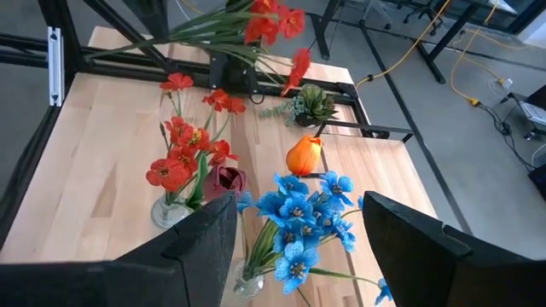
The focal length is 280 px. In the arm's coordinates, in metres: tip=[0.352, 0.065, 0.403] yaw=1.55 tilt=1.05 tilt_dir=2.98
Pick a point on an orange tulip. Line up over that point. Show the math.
Orange tulip: pixel (304, 153)
Spot straight below the gripper: below the image
Gap right in the image ≈ 0.042 m
Gap up in the image ≈ 0.121 m
Image right, in the arm's axes = (cos(yaw), sin(yaw)) = (cos(1.55), sin(1.55)) = (0.021, 1.000)
Image up, in the arm's axes = (-sin(yaw), cos(yaw)) = (-1.000, 0.021)
Move = gap right · image right + gap up · image up = 0.042 · (0.021, 1.000) + 0.121 · (-1.000, 0.021) = (-0.120, 0.045) m
Goal = tip + move = (0.352, 0.065) + (-0.120, 0.045) = (0.232, 0.110) m
Length of the move = √((-0.120)² + 0.045²) = 0.128 m
Already lined up (within 0.02 m)? 0.128 ≥ 0.02, so no
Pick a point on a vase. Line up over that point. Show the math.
Vase: pixel (167, 213)
Spot straight below the gripper: below the image
Gap right in the image ≈ -0.106 m
Gap up in the image ≈ 0.126 m
Image right, in the arm's axes = (cos(yaw), sin(yaw)) = (cos(1.55), sin(1.55)) = (0.021, 1.000)
Image up, in the arm's axes = (-sin(yaw), cos(yaw)) = (-1.000, 0.021)
Move = gap right · image right + gap up · image up = -0.106 · (0.021, 1.000) + 0.126 · (-1.000, 0.021) = (-0.128, -0.103) m
Goal = tip + move = (0.352, 0.065) + (-0.128, -0.103) = (0.224, -0.038) m
Length of the move = √((-0.128)² + (-0.103)²) = 0.164 m
Already lined up (within 0.02 m)? 0.164 ≥ 0.02, so no
